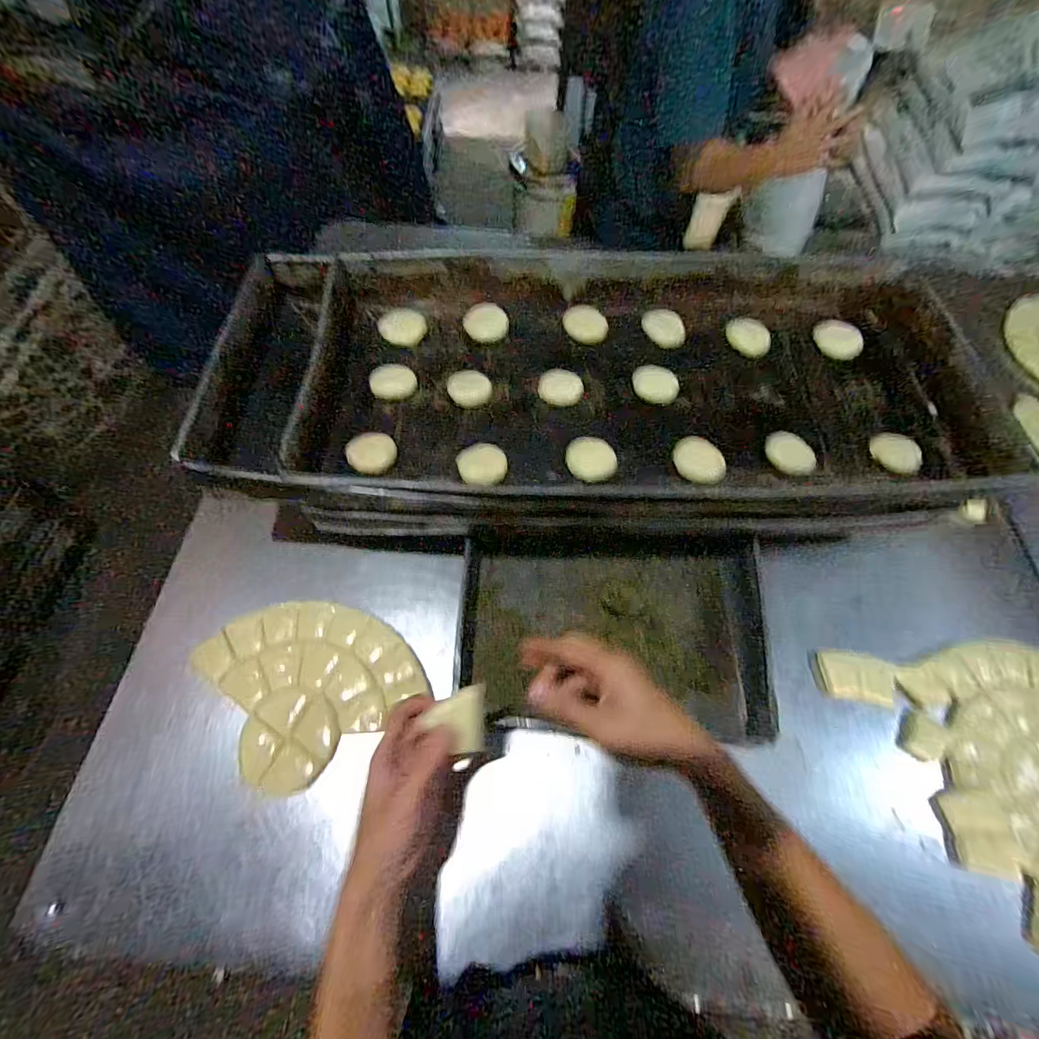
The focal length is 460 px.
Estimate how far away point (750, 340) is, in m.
0.655
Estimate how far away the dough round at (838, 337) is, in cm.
67.0
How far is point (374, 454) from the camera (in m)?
0.541
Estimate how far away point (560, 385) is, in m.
0.593
